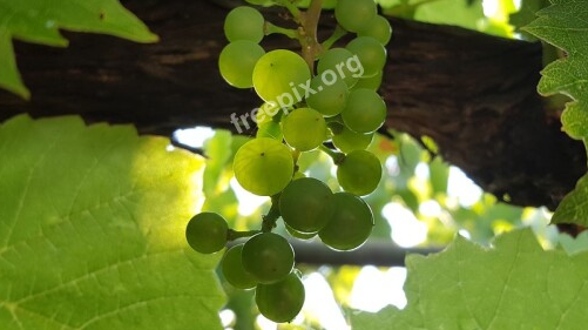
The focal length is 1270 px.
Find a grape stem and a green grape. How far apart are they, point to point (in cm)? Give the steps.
Grape stem: at (312, 22), depth ≈ 25.3 cm
Green grape: at (263, 166), depth ≈ 23.5 cm
Difference in the image plane ≈ 2.9 cm
Depth difference = 25.3 − 23.5 = 1.8 cm
Straight-line distance = √(difference in the image plane² + depth difference²) = √(2.9² + 1.8²) = 3.4 cm
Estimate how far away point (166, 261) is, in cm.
27.5
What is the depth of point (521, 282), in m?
0.280
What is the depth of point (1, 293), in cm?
27.5
